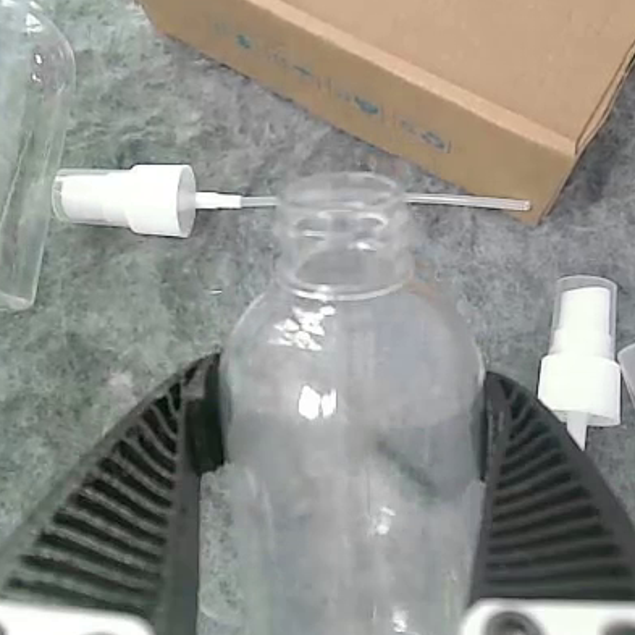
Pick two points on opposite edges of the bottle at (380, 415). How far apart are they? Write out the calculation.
Real size ≈ 4.2 cm
Edge pixels: (225, 415), (479, 415)
Size in pixels = 479 − 225 = 254 px
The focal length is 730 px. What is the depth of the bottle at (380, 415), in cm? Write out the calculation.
Depth = focal length × real size ÷ size in pixels = 730 × 4.2 ÷ 254 = 12.1 cm
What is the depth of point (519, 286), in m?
0.237
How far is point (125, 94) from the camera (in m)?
0.263
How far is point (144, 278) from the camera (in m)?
0.241
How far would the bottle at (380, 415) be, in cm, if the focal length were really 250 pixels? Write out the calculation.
Depth = focal length × real size ÷ size in pixels = 250 × 4.2 ÷ 254 = 4.1 cm
